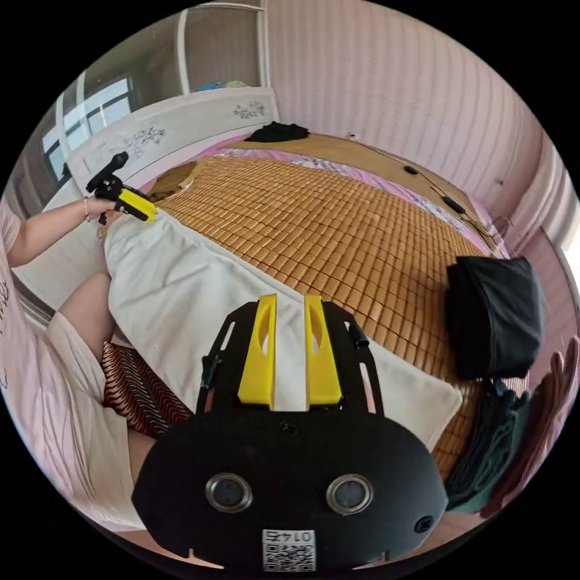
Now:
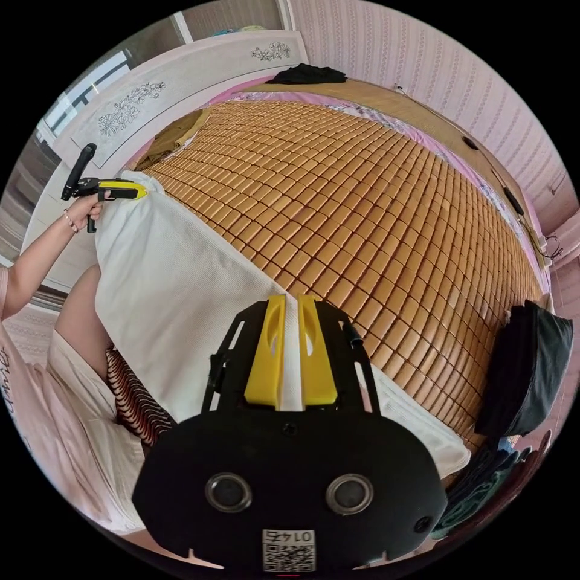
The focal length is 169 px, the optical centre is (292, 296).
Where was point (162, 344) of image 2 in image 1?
[171, 308]
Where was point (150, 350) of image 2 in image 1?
[160, 314]
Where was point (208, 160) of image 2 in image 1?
[205, 201]
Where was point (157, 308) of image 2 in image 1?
[170, 285]
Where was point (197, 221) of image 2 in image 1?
[203, 234]
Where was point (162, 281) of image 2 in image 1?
[176, 269]
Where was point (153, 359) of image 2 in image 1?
[161, 321]
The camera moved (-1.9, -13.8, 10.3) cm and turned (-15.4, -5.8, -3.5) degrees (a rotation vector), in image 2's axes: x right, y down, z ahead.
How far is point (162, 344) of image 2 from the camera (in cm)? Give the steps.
Match in image 1: (171, 308)
Lens distortion: too large to triangulate
Estimated depth ≈ 19.5 cm
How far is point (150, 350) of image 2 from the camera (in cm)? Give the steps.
Match in image 1: (160, 314)
Lens distortion: too large to triangulate
Estimated depth ≈ 19.6 cm
